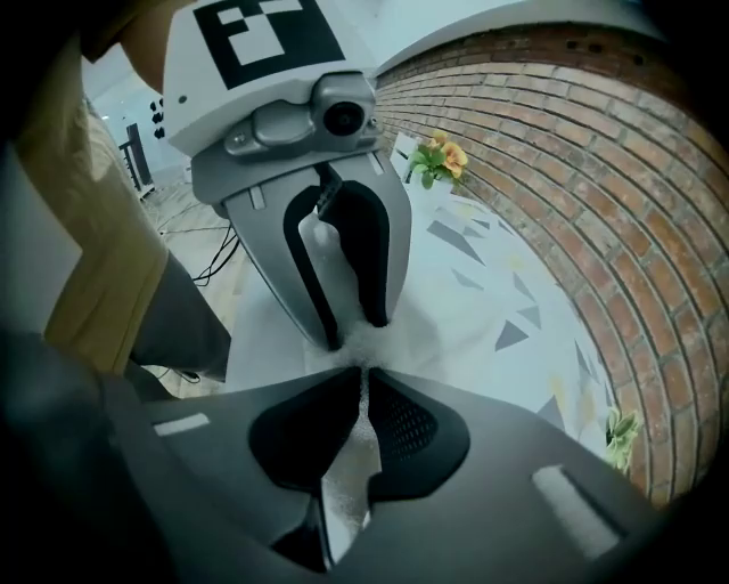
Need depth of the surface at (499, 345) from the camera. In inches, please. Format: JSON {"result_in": 6.3}
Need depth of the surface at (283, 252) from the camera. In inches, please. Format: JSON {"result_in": 3.7}
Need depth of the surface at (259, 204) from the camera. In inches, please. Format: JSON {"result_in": 3.3}
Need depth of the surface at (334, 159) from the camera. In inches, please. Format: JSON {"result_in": 3.8}
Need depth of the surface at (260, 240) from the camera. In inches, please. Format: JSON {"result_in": 3.5}
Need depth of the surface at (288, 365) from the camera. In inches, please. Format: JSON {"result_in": 4.6}
